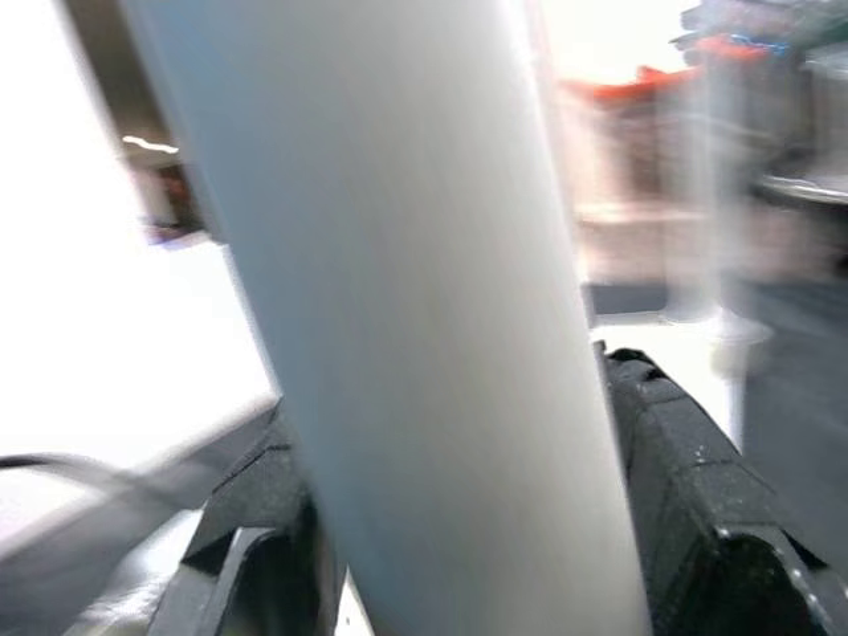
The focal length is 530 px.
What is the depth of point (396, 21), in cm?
4.6
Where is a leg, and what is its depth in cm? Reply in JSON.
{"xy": [411, 330], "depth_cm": 5.2}
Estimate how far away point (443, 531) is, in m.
0.055
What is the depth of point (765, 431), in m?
0.382
